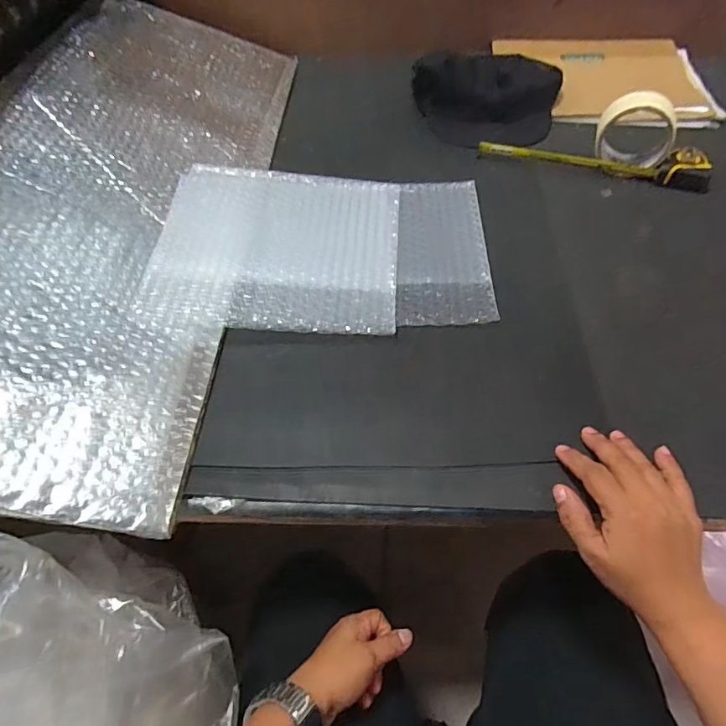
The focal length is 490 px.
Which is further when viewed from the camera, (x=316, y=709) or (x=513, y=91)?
(x=513, y=91)

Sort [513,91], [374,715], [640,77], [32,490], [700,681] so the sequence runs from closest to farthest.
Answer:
[700,681] → [32,490] → [374,715] → [513,91] → [640,77]

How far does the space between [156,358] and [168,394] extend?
3.9cm

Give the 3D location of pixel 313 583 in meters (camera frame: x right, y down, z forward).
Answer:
(-0.060, 0.264, 0.587)

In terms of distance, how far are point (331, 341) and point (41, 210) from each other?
0.33 metres

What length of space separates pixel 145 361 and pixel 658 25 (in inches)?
36.03

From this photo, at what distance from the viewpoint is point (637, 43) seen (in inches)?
31.14

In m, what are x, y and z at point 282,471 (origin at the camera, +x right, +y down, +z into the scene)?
(-0.069, 0.093, 0.420)

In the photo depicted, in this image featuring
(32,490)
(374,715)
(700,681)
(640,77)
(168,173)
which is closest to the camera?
(700,681)

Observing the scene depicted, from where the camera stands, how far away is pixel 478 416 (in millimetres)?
444

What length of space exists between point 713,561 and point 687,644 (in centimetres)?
48.4

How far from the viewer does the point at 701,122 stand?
2.310 ft

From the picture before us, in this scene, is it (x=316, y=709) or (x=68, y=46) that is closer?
(x=316, y=709)

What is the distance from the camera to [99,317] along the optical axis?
0.46 m

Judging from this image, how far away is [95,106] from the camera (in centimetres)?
60.6

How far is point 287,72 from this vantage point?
2.645ft

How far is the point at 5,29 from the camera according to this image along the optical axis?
62.4 cm

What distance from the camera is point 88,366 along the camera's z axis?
1.389ft

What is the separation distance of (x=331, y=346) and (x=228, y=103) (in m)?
0.46

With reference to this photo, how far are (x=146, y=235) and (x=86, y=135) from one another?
0.17m

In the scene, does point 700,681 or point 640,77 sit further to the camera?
point 640,77

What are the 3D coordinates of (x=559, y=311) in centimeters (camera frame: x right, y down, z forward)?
(19.8, -5.2, 49.5)

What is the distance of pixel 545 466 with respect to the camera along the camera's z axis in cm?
40.9
